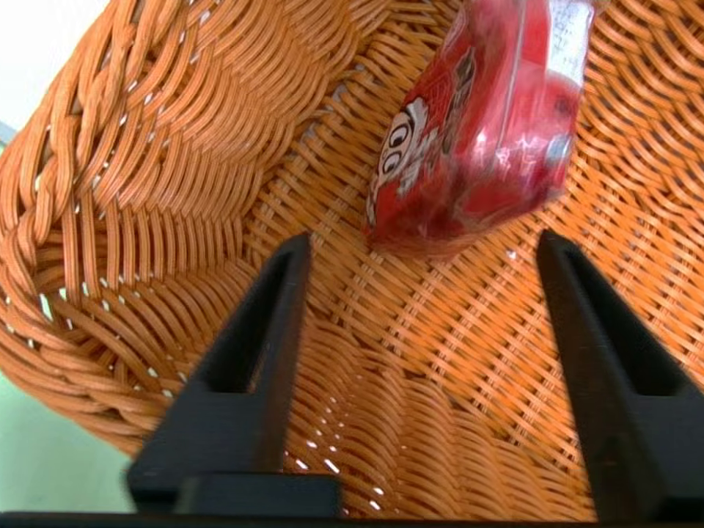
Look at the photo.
What margin of depth does the surface at (658, 275) have over the surface at (529, 26)?
A) 0.16 m B) 0.26 m C) 0.06 m D) 0.10 m
-> D
Give me the depth of the surface at (338, 72).
A) 0.68 m B) 0.19 m C) 0.35 m
-> B
What's the straight distance from the surface at (338, 72) over to the surface at (501, 325)?
A) 0.12 m B) 0.25 m
-> A
depth check: the surface at (42, 330) vs the surface at (501, 325), which is farther
A) the surface at (42, 330) B) the surface at (501, 325)
-> B
Distance, the surface at (42, 330) to the surface at (199, 112)?
A) 0.15 m B) 0.31 m C) 0.07 m
-> C
How far from the camera would you say the surface at (180, 28) is?
A) 0.21 m B) 0.12 m C) 0.37 m
-> B
At what distance from the camera does the surface at (199, 112) appear?
A) 0.26 m B) 0.08 m C) 0.14 m
-> C
